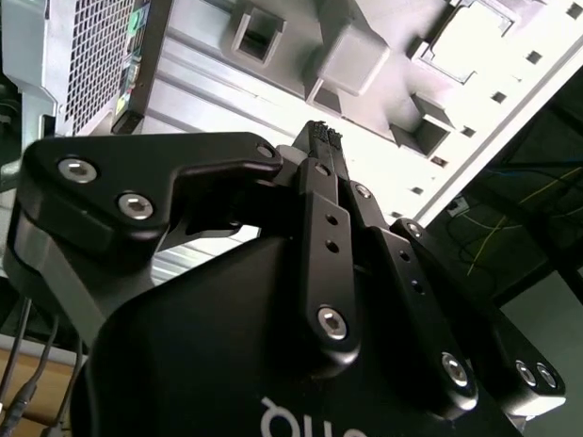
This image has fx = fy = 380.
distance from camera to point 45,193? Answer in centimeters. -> 6.9 cm.
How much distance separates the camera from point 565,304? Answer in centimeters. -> 152.8 cm.
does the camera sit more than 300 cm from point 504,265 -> No.
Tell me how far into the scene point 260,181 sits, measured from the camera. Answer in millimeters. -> 116 mm.
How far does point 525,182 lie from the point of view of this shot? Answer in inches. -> 53.7 in.
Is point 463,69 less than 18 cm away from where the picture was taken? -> No.
